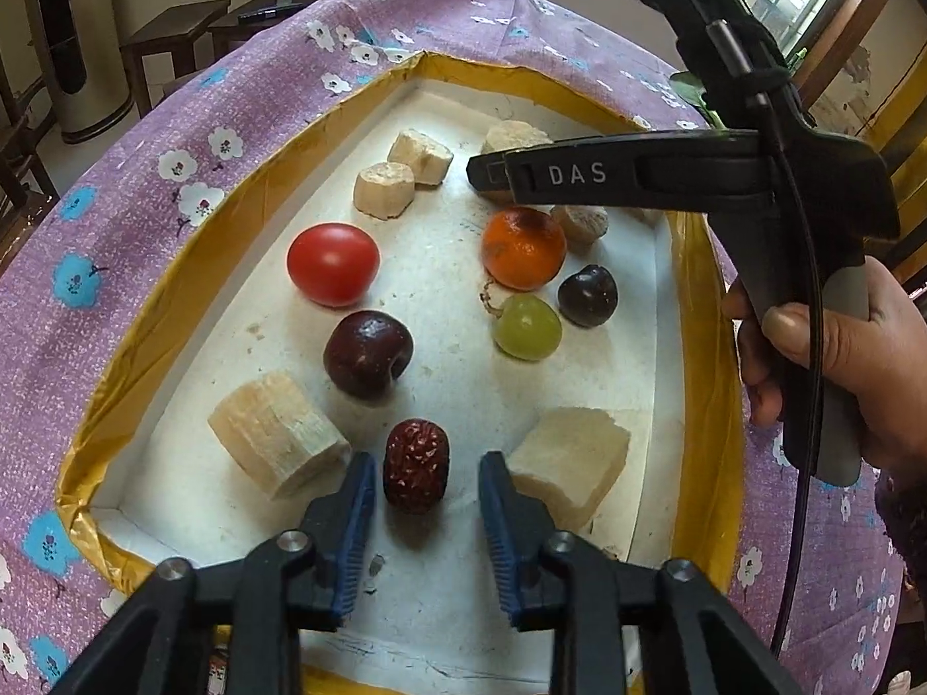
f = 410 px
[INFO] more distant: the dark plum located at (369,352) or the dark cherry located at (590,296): The dark cherry
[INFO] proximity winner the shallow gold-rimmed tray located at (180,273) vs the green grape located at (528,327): The shallow gold-rimmed tray
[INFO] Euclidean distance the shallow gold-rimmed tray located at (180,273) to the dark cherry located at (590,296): 15.1 cm
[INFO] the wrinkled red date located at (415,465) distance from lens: 11.7 cm
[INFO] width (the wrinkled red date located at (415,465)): 2.0 cm
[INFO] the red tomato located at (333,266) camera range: 13.0 cm
